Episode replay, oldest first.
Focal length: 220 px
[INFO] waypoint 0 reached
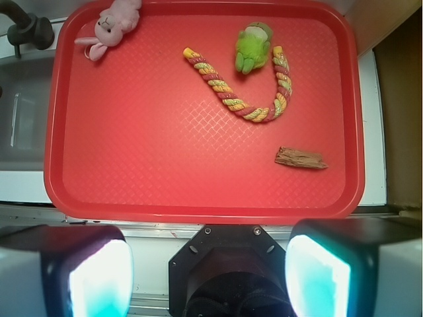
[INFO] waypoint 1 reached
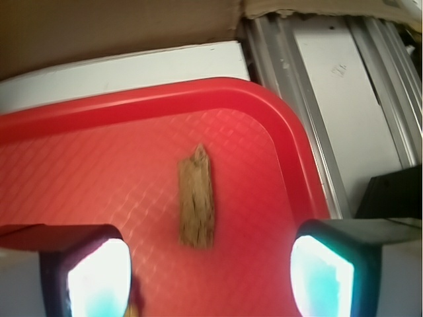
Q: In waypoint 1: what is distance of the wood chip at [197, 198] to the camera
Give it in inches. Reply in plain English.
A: Relative to the camera, the wood chip at [197, 198] sits at a depth of 5 inches.
